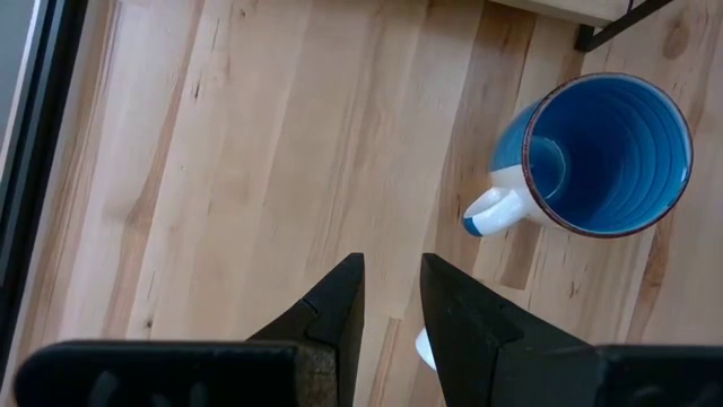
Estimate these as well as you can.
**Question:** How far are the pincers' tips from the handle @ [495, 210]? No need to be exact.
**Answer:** around 13 cm

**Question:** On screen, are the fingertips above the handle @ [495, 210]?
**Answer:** no

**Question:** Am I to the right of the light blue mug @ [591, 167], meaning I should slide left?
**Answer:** no

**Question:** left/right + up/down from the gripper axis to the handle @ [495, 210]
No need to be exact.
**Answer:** 7 cm right and 2 cm down

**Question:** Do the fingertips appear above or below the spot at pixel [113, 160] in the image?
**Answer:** below

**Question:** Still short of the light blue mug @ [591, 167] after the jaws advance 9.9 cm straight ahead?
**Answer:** yes

